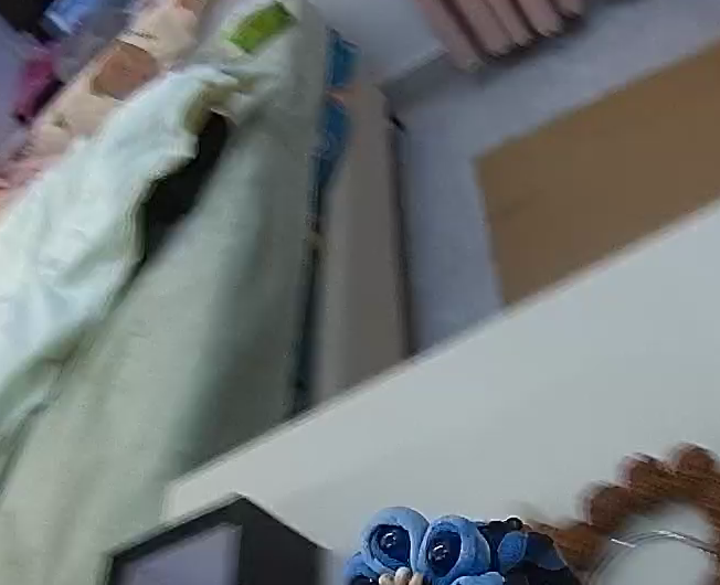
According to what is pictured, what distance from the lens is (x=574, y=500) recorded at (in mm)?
247

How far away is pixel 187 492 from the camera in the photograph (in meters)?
0.426

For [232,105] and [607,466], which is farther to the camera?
[232,105]

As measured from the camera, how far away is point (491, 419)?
30.4 centimetres

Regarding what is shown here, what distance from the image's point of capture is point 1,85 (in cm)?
232.8

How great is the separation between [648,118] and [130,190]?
2.925 feet

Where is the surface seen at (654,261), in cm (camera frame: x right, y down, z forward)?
(13.8, -1.9, 30.3)

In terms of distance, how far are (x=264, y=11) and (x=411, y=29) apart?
0.527 meters

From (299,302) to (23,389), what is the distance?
0.360 meters

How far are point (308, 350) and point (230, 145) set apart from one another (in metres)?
0.337

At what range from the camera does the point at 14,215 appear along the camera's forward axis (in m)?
1.281

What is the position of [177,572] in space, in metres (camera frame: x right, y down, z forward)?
(-0.100, 0.143, 0.329)

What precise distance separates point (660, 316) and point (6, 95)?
105.02 inches

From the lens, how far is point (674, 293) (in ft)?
0.930

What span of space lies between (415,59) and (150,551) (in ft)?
5.413

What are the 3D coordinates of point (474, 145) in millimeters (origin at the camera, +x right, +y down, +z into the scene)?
(245, -332, 1475)

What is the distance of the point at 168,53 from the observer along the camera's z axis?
1734mm

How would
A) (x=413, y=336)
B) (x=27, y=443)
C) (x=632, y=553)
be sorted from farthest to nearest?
(x=413, y=336) → (x=27, y=443) → (x=632, y=553)

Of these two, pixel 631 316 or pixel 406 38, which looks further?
pixel 406 38

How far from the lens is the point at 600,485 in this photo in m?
0.231

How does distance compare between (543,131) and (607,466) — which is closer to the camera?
(607,466)

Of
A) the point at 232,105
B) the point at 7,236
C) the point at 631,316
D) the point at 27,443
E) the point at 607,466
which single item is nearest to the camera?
the point at 607,466

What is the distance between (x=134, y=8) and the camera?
212.5 cm
